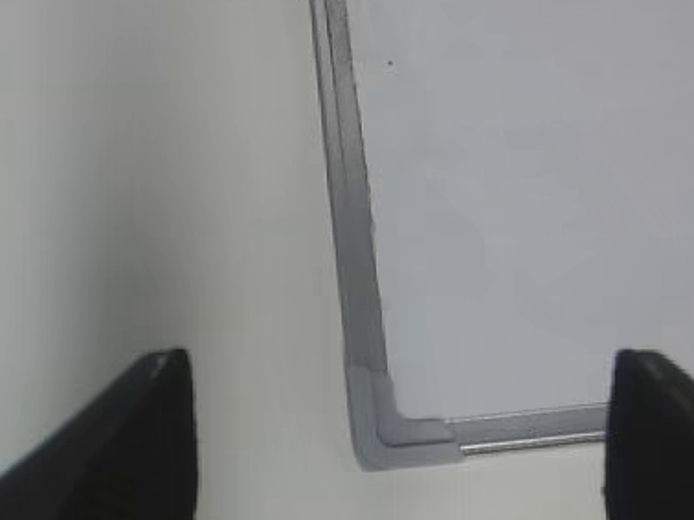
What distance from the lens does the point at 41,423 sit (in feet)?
1.405

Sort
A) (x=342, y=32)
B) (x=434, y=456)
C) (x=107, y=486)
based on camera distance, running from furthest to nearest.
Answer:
(x=342, y=32) → (x=434, y=456) → (x=107, y=486)

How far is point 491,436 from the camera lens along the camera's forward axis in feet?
1.392

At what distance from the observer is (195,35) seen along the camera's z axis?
475 mm

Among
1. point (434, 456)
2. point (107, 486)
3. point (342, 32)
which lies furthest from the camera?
point (342, 32)

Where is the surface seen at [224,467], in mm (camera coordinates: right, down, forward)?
(-55, 94, 425)

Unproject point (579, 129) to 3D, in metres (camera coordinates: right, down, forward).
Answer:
(0.120, -0.067, 0.462)

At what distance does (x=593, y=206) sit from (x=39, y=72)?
294 millimetres

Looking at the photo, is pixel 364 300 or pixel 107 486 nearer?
pixel 107 486

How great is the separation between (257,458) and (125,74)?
206 millimetres

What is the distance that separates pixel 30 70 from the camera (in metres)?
0.469

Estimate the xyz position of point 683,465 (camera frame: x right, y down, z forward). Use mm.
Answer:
(34, 21, 94)

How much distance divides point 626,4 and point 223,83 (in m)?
0.222

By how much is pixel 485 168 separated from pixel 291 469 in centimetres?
17.4

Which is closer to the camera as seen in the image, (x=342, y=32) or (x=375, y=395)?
(x=375, y=395)

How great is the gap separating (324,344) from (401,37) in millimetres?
167

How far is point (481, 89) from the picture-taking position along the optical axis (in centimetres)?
46.6

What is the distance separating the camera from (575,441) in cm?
42.6

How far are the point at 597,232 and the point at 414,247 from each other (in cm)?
9.2

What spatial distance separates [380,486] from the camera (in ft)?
1.390

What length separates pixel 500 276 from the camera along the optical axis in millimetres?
443

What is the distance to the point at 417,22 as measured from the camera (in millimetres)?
474

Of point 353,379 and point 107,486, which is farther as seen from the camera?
point 353,379
